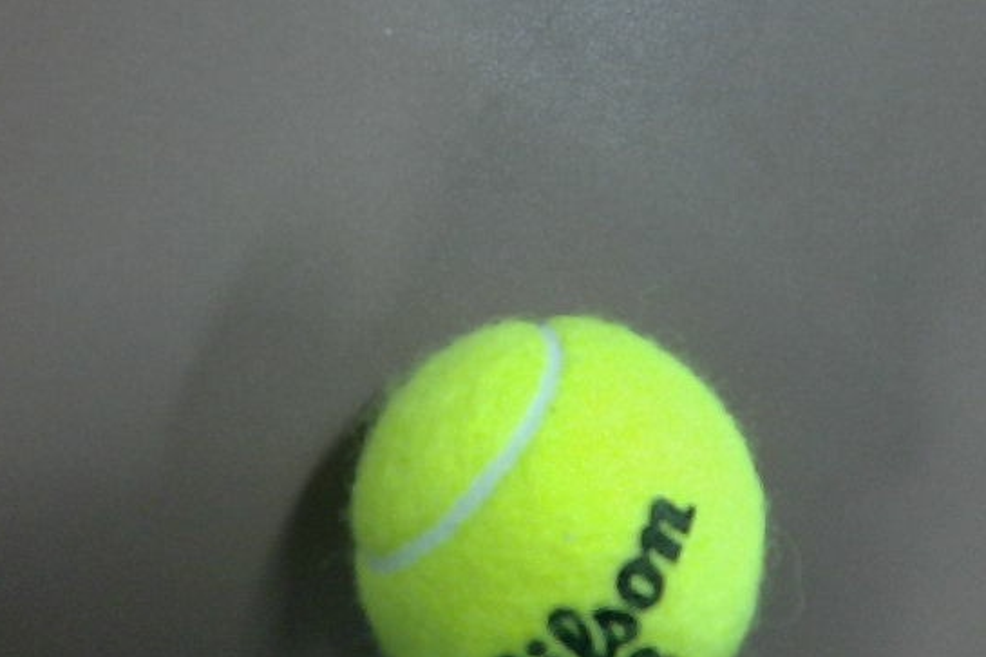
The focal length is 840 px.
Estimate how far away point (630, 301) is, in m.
0.18
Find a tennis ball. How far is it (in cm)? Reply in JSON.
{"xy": [559, 505], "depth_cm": 11.5}
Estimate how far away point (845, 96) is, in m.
0.19
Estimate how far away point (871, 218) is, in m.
0.19
